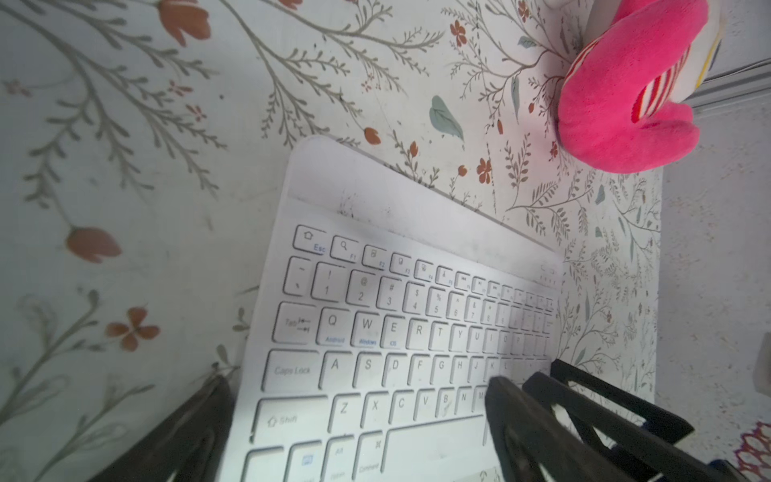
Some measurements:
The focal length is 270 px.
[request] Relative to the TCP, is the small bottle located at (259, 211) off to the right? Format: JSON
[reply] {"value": null}
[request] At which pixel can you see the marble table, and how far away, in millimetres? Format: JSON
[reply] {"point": null, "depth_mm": null}
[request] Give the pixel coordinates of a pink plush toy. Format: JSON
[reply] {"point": [626, 105]}
